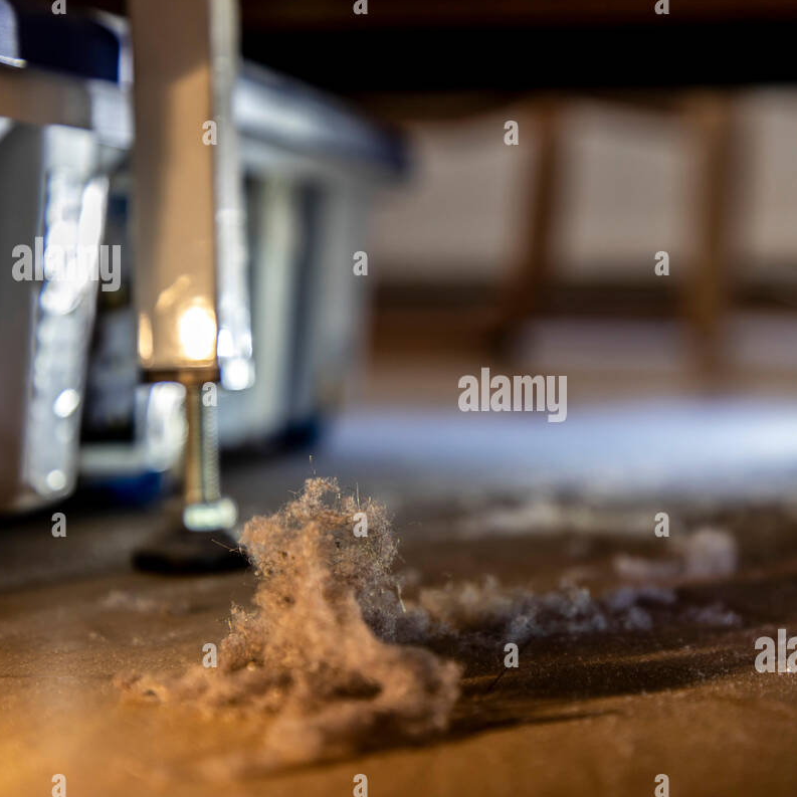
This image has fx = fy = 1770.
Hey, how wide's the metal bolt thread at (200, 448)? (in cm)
About 0.9cm
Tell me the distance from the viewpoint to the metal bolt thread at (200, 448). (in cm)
About 48.1cm
